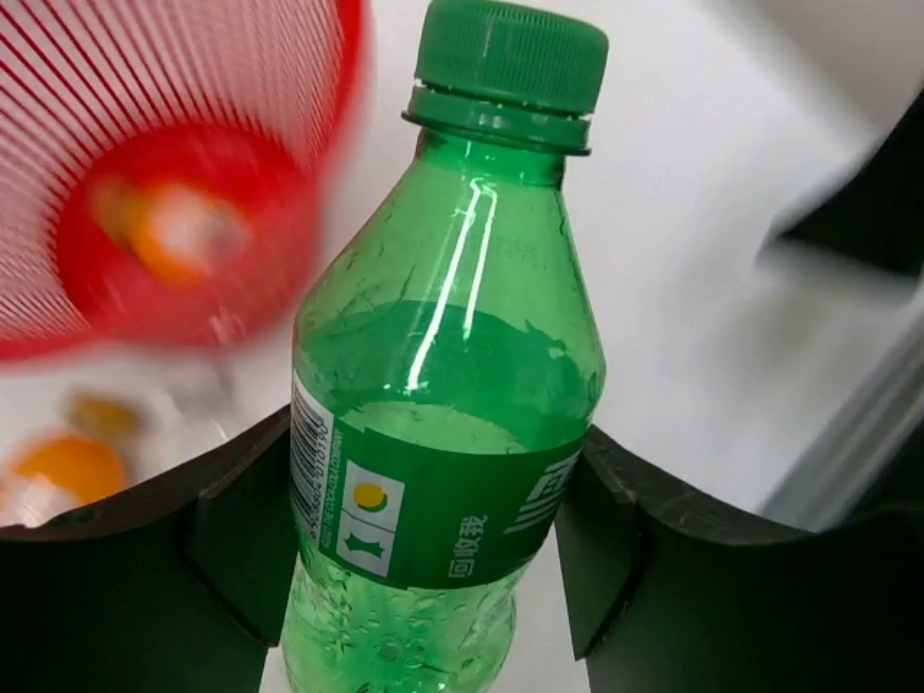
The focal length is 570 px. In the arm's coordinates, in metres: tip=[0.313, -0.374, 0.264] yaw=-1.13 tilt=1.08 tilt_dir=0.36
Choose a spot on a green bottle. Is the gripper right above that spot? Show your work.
Green bottle: at (451, 368)
Spot straight below the gripper: (430, 415)
Error right in the image: about -0.005 m, ignoring height (the point only appears right of the landing spot because of the viewpoint)
Error up in the image: about 0.001 m
Image right, in the arm's axes = (cos(yaw), sin(yaw)) = (cos(-1.13), sin(-1.13)) = (0.427, -0.904)
Image up, in the arm's axes = (-sin(yaw), cos(yaw)) = (0.904, 0.427)
Move = error right * image right + error up * image up = -0.005 * (0.427, -0.904) + 0.001 * (0.904, 0.427) = (-0.001, 0.005) m
Target = tip + move = (0.313, -0.374) + (-0.001, 0.005) = (0.312, -0.369) m
Length of the move = sqrt((-0.001)^2 + 0.005^2) = 0.005 m
Lined up (within 0.02 m)? 0.005 < 0.02, so yes
